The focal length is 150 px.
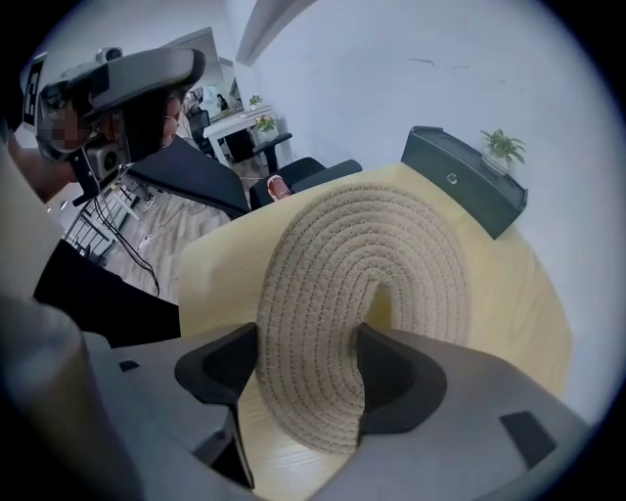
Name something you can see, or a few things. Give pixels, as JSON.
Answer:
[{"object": "lid", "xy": [362, 245]}]

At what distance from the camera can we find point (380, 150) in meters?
0.443

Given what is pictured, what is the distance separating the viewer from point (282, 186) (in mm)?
644

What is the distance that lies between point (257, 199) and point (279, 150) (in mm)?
821

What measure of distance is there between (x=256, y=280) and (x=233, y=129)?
3.284ft

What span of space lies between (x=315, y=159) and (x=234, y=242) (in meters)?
0.817

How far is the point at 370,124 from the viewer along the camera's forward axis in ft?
1.345

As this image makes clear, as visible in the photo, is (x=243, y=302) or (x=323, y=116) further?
(x=323, y=116)

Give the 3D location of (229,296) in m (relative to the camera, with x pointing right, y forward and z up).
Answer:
(-0.102, 0.163, -0.057)

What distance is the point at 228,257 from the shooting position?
191 millimetres

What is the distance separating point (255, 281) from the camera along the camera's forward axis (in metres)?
0.170

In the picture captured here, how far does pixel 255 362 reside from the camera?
75mm

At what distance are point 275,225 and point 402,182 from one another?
249 mm

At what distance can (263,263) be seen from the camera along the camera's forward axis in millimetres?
181

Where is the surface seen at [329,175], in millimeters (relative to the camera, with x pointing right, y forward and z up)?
(51, 429, 232)

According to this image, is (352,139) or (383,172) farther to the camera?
(352,139)

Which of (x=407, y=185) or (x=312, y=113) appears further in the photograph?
(x=312, y=113)

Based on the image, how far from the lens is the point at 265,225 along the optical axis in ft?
0.695
